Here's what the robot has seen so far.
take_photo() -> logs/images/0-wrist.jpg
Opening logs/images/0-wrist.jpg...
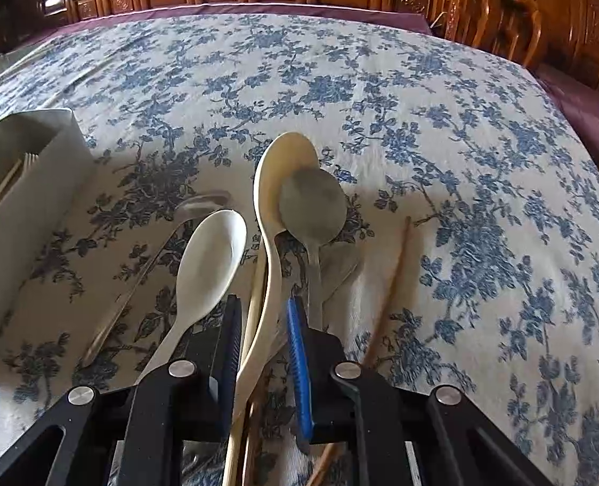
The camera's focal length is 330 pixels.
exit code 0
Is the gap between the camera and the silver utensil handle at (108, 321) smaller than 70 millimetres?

nope

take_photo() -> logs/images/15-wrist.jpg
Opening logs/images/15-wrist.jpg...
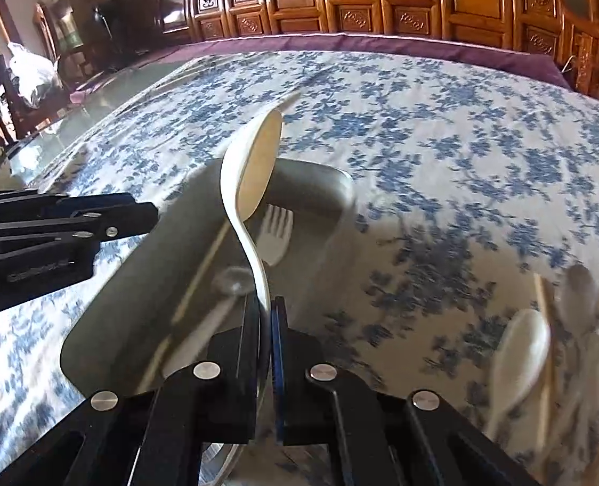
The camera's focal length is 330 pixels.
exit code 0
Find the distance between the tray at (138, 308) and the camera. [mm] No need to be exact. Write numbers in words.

two hundred six millimetres

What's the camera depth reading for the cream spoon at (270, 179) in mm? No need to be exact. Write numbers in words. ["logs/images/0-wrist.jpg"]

one hundred seventy-nine millimetres

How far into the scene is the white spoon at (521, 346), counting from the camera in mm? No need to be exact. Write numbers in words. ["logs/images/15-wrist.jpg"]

one hundred sixty-two millimetres

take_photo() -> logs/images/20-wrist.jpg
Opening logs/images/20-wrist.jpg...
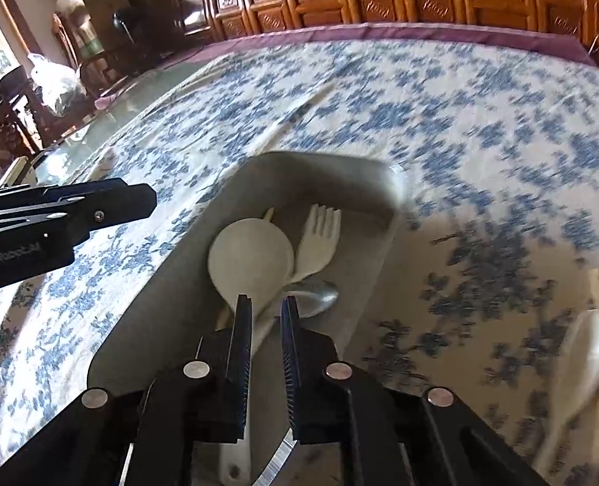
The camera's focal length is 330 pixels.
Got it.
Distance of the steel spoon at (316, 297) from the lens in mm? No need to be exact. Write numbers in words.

two hundred four millimetres

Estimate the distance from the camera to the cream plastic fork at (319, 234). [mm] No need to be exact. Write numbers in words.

two hundred twenty-three millimetres

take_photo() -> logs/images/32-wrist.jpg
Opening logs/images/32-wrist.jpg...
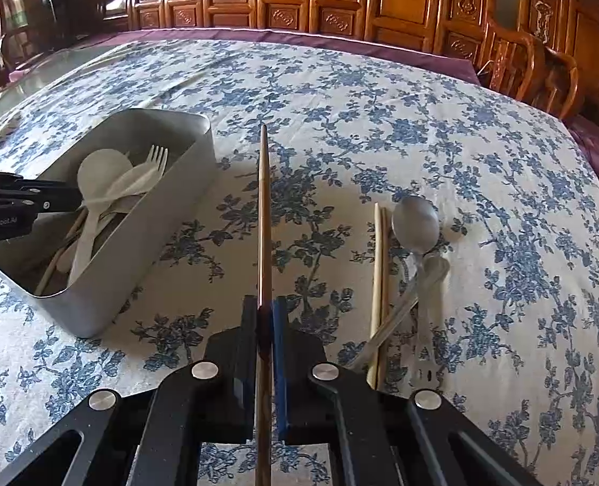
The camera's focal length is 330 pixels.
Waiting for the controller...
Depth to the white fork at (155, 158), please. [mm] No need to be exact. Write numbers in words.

two hundred seventy-four millimetres

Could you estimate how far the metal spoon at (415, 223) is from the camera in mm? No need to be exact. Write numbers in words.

two hundred fifty-one millimetres

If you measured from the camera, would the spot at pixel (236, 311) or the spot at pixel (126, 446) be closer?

the spot at pixel (126, 446)

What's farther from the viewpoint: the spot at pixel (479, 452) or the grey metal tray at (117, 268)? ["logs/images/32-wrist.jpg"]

the grey metal tray at (117, 268)

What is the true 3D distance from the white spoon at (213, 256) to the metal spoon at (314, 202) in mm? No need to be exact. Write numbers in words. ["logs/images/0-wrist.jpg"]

sixty-seven millimetres

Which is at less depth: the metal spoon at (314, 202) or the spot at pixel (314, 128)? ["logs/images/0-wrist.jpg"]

the metal spoon at (314, 202)

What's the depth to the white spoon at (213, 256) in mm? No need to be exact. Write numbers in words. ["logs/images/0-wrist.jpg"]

one hundred seventy-two millimetres

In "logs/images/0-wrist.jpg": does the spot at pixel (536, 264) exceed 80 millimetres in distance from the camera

yep

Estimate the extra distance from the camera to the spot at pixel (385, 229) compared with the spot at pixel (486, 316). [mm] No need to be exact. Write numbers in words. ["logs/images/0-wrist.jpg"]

thirty-four millimetres

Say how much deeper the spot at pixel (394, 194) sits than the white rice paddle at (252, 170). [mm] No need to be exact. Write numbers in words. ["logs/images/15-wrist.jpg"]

one hundred thirty-five millimetres

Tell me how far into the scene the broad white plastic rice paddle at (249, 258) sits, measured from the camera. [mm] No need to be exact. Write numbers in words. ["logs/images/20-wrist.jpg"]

two hundred ten millimetres

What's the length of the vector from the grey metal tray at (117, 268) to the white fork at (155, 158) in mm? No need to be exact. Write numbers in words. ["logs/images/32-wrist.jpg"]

one hundred thirty-four millimetres

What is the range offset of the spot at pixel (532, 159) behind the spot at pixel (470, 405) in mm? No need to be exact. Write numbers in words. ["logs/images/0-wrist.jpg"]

one hundred ninety-five millimetres

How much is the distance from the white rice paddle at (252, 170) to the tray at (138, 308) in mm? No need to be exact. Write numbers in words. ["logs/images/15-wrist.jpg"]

one hundred thirty-seven millimetres

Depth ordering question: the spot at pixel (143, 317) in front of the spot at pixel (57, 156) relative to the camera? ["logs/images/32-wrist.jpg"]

yep

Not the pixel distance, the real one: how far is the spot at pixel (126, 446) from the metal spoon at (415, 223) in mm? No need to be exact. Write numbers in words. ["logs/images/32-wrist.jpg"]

two hundred forty-two millimetres

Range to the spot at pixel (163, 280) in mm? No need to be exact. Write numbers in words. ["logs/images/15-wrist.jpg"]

two hundred twenty-five millimetres

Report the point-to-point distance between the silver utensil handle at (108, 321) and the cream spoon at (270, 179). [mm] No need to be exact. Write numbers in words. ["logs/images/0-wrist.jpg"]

one hundred twenty-one millimetres

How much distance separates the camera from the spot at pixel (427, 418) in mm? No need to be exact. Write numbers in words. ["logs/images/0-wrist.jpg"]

sixty-eight millimetres

